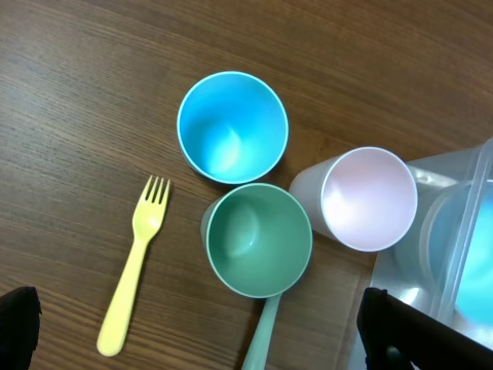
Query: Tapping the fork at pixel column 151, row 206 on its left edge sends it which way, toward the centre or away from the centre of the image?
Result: toward the centre
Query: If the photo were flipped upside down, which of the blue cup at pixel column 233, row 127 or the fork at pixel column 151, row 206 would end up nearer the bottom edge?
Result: the blue cup
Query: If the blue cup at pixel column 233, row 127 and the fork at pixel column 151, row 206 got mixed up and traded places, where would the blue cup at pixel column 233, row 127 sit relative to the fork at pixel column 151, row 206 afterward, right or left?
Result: left
